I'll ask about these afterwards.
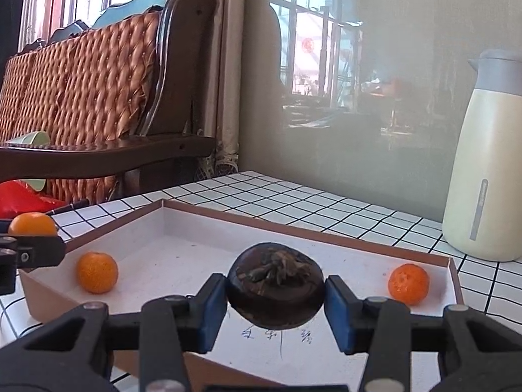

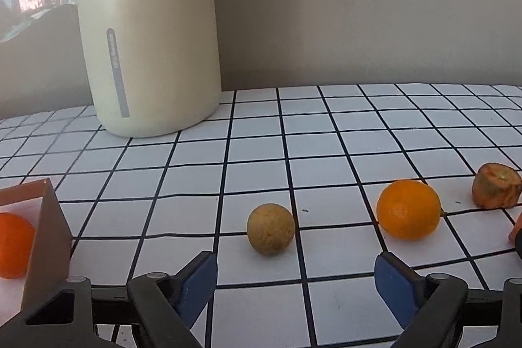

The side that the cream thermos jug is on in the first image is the right.
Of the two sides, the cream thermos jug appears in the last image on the left.
